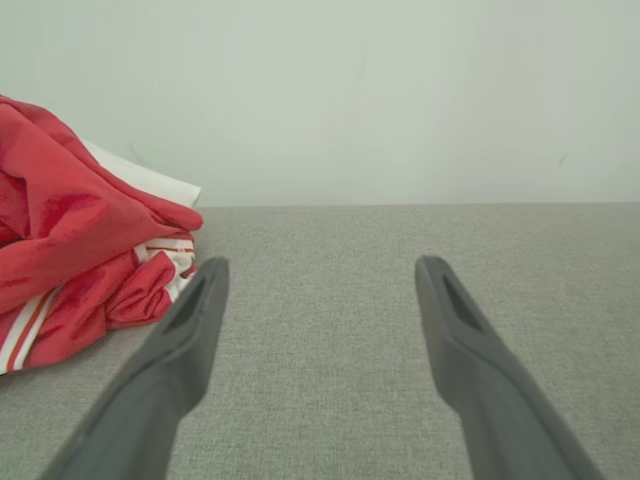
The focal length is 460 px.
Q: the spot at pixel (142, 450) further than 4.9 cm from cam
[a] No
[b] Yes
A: b
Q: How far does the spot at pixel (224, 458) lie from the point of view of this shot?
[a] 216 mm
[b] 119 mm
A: a
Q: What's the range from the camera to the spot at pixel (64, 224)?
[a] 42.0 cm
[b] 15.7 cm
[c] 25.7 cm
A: c
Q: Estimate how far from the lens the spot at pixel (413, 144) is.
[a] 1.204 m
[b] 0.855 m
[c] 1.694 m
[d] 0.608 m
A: d
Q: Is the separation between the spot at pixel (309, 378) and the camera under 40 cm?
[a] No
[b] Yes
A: b
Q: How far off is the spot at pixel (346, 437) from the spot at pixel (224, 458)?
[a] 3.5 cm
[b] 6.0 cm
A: b
